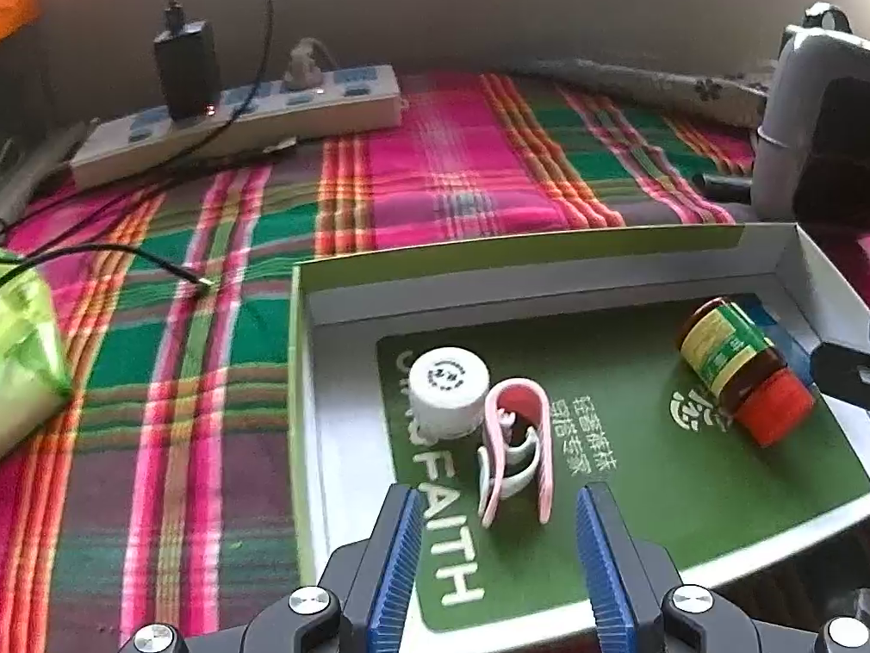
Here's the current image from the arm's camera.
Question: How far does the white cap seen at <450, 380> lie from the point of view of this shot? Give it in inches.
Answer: Maybe 7.0 in.

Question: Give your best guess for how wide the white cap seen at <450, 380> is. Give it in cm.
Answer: 2.6 cm, roughly.

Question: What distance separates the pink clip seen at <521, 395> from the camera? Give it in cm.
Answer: 18.0 cm, roughly.

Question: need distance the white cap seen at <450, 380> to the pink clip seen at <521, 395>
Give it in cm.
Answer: Straight line: 2.5 cm.

